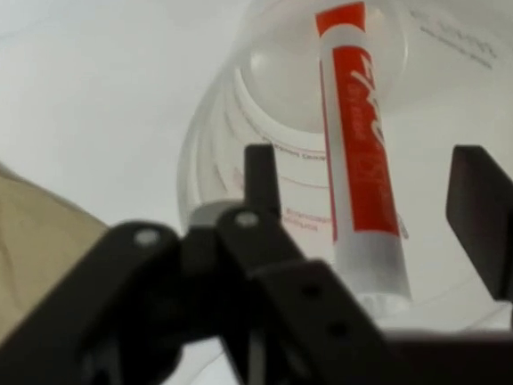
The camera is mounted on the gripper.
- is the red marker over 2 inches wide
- nope
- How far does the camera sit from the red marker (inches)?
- roughly 7.5 inches
